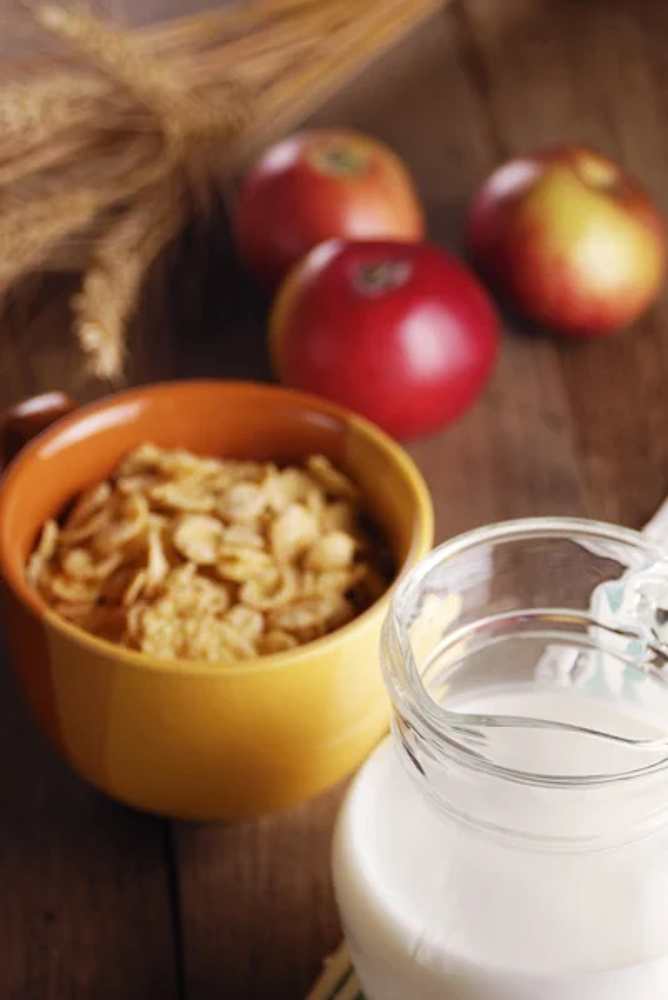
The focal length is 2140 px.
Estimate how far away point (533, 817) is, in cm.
47.7
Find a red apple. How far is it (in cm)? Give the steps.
Position in the image: (385, 332)
Edge pixels: (275, 302), (492, 364)
Apparent size = √((492 - 275)² + (364 - 302)²) = 226 px
True size ≈ 7.3 cm
Distance from the camera = focal length × true size / apparent size = 2140 × 7.3 / 226 = 69.1 cm
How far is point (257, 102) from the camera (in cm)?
81.4
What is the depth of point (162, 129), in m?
0.774
